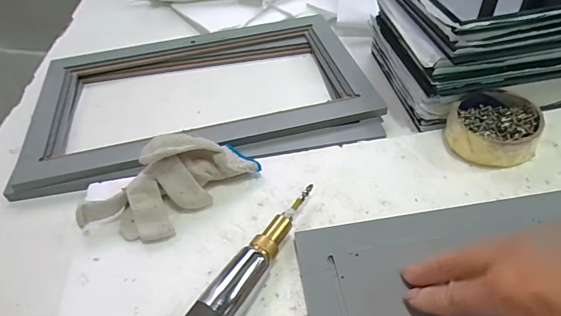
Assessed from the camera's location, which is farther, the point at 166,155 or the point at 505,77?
the point at 505,77

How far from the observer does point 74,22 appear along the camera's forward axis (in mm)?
728

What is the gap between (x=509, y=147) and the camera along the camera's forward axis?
0.365 metres

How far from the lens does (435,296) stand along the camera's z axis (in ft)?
0.819

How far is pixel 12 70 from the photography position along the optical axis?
47.33 inches

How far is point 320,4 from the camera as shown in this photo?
25.60 inches

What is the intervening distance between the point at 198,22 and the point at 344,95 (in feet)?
1.065

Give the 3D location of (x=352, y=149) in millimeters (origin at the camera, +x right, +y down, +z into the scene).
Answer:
(79, -9, 420)

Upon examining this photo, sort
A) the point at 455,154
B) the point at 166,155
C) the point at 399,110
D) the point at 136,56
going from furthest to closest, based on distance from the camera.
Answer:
the point at 136,56
the point at 399,110
the point at 455,154
the point at 166,155

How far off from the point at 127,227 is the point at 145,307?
3.32 inches

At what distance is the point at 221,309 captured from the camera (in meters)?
0.281

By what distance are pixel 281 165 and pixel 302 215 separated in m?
0.069

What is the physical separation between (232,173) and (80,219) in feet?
0.470

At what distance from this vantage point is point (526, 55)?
0.397 meters

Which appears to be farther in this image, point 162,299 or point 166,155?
point 166,155

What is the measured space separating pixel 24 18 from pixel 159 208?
58.63 inches

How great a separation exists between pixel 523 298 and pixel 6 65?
1437 millimetres

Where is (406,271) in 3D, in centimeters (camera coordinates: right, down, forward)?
(9.5, 8.6, 29.2)

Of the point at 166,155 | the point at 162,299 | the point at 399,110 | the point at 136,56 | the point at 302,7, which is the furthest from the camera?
the point at 302,7

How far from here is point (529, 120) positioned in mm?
390

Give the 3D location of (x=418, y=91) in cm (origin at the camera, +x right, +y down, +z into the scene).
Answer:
(16.0, -7.7, 44.7)

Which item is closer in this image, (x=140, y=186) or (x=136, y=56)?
(x=140, y=186)

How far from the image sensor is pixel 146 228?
34.7 cm
